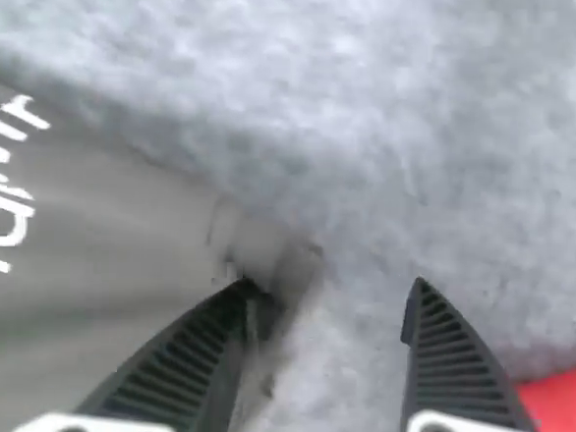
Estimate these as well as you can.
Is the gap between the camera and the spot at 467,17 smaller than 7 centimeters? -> no
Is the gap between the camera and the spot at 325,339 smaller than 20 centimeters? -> yes
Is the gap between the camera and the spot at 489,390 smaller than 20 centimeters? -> yes
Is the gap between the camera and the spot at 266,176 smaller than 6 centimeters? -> no
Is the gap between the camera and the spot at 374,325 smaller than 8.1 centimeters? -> no
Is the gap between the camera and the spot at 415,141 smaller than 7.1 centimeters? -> no
